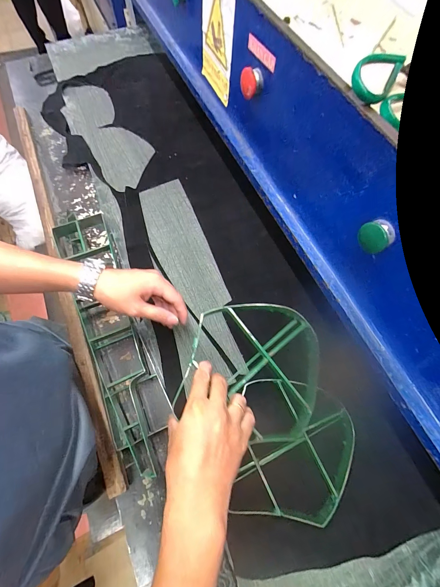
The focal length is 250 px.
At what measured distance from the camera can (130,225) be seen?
1.894 ft

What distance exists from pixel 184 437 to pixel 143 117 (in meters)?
0.827

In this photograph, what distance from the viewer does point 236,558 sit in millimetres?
366

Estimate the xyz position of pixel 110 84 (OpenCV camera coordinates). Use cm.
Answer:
(-33.8, -64.2, 78.5)

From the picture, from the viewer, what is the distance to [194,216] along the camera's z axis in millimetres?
603

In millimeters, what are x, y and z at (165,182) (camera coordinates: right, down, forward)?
(-136, -274, 632)

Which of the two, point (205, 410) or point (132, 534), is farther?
point (132, 534)

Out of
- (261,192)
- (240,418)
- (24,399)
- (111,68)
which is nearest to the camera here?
(24,399)

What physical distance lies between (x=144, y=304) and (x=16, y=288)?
0.166 meters

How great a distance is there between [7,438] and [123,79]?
1010mm

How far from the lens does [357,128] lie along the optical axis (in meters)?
0.291

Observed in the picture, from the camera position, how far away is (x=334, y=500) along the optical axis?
1.237ft

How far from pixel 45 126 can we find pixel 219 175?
53.1cm

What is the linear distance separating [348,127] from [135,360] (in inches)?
19.56

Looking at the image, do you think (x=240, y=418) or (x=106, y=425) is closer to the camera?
(x=240, y=418)

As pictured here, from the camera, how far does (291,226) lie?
1.507ft

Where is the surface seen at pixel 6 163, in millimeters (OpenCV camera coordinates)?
(-1173, -714, 1398)

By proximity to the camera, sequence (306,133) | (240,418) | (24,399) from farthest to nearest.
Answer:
1. (306,133)
2. (240,418)
3. (24,399)

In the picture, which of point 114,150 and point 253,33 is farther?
point 114,150

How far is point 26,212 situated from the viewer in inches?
62.24

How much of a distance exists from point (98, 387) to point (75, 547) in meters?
1.178

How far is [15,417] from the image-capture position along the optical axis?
23.2cm

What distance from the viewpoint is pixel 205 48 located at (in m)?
0.540
